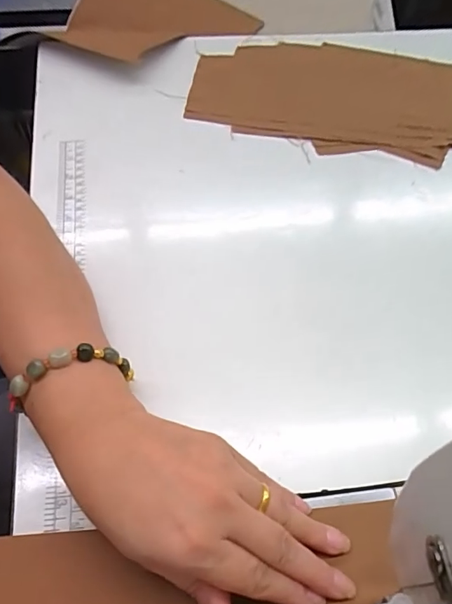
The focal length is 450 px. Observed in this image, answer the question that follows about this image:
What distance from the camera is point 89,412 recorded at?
235mm

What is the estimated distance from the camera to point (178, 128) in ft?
1.58

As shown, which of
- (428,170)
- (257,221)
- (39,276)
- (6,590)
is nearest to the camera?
(6,590)

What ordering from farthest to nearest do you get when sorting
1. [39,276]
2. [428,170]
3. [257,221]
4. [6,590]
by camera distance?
[257,221]
[428,170]
[39,276]
[6,590]

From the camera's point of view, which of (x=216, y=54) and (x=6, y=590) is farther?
(x=216, y=54)

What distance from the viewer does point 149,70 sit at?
506 millimetres

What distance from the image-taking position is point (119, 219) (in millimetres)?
534

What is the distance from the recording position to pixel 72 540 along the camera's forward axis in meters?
0.23

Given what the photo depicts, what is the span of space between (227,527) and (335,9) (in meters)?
0.82

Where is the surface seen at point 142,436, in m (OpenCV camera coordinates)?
(-0.045, 0.073, 0.229)

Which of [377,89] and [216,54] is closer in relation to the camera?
[377,89]

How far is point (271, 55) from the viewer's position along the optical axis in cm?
54.4

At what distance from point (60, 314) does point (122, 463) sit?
10.6cm

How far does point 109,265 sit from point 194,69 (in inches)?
9.01

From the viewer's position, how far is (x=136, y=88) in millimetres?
493

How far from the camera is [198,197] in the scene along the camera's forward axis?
51.8 cm

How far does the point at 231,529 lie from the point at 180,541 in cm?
2.7

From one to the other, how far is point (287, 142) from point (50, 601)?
42.5cm

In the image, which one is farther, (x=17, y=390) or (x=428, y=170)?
(x=428, y=170)

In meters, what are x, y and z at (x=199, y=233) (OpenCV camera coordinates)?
(-0.032, -0.071, 0.537)

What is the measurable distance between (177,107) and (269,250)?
17.3 centimetres

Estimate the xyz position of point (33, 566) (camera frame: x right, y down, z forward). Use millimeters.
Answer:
(-106, 145, 220)

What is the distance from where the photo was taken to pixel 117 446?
0.732 ft
